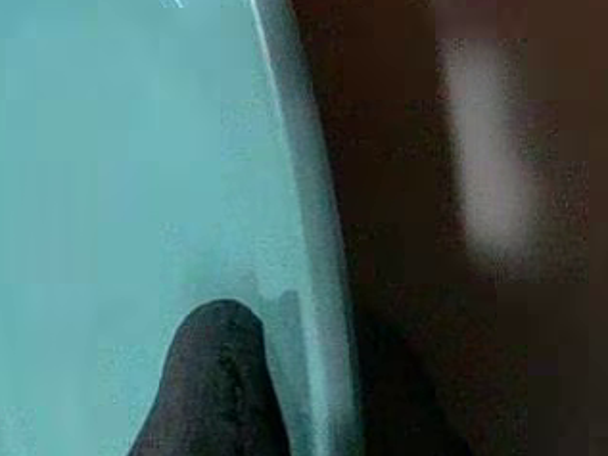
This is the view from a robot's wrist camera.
Taking depth into account, pixel (102, 8) and pixel (114, 380) are 6.4 centimeters apart.
The image puts pixel (211, 225) at a depth of 10.6 centimeters.
Pixel (50, 315) is at a depth of 15.7 centimeters.
Measured point to point, pixel (50, 315) and pixel (106, 2) are 6.9 centimeters apart.
Pixel (110, 127) appears at a camera distance of 12.5 centimeters.
Pixel (231, 439) sits 6.7 centimeters from the camera.
distance from pixel (231, 439) to pixel (110, 127) is roughly 7.2 centimeters
